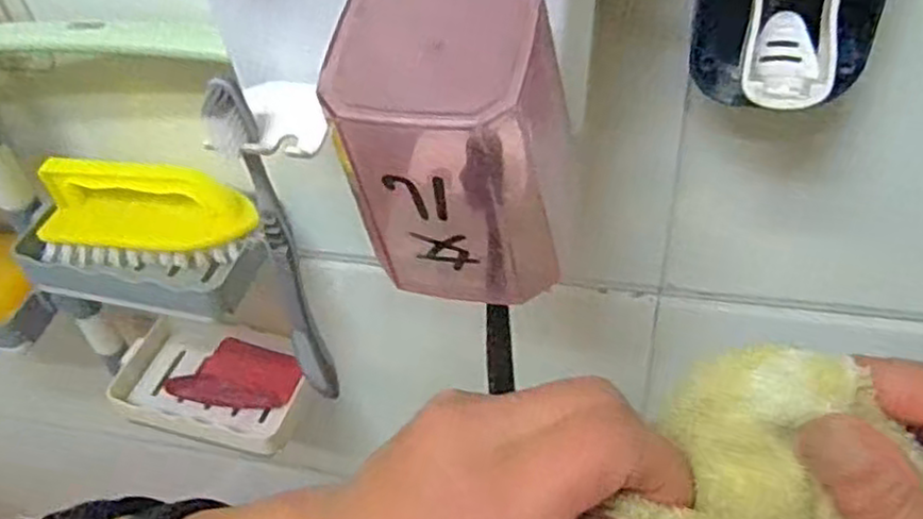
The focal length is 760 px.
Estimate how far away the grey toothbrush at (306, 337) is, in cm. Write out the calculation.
Edge pixels: (218, 76), (318, 392)
True size across the line of sight ≈ 13.5 cm
Size in the image = √((318 - 218)² + (392 - 76)²) = 331 px
Distance = focal length · true size / size in the image = 760 · 13.5 / 331 = 31.0 cm
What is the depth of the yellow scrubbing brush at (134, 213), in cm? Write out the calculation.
Edge pixels: (54, 208), (258, 222)
True size across the line of sight ≈ 11.5 cm
Size in the image = √((258 - 54)² + (222 - 208)²) = 204 px
Distance = focal length · true size / size in the image = 760 · 11.5 / 204 = 42.8 cm
